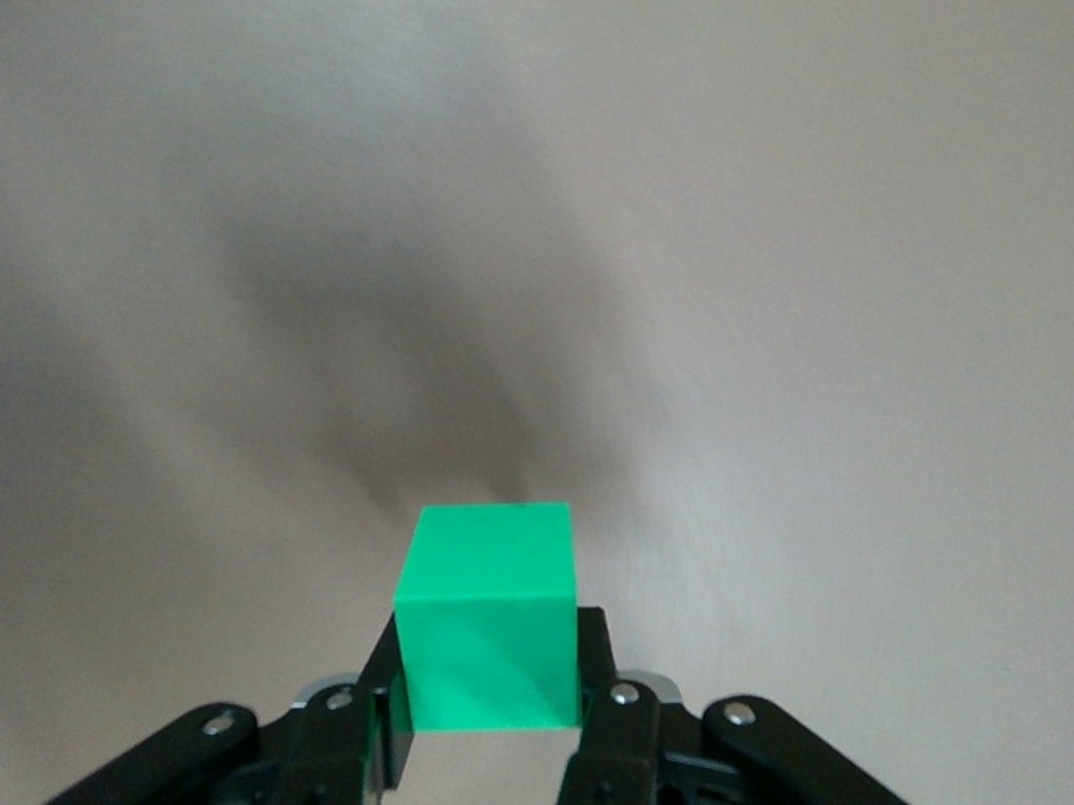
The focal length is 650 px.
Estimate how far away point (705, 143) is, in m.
0.211
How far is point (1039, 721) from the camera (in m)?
0.218
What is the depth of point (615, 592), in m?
0.220
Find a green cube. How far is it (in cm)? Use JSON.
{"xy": [487, 594], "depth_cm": 12.2}
